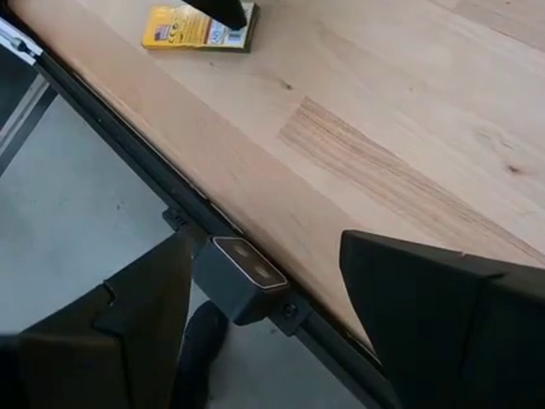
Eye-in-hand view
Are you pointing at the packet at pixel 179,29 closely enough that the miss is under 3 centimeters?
nope
